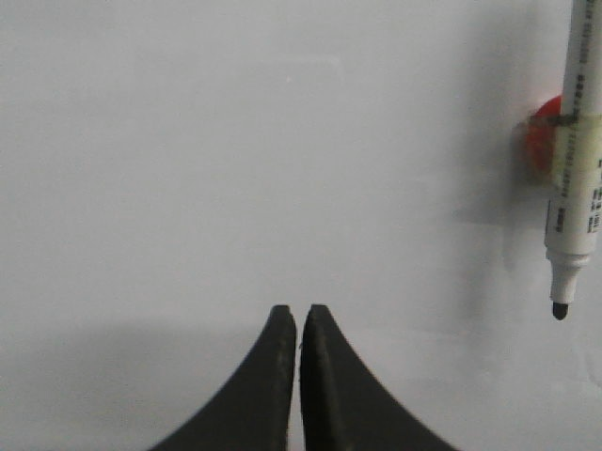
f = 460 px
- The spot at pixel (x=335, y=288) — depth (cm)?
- 19.0 centimeters
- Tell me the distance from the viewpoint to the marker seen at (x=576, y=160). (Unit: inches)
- 5.6 inches
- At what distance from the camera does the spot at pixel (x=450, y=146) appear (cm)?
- 17.2 centimeters
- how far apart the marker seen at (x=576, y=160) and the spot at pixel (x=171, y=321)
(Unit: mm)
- 163 millimeters
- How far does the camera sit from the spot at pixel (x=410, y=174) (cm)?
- 17.6 centimeters
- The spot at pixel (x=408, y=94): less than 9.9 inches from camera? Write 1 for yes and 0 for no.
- 1
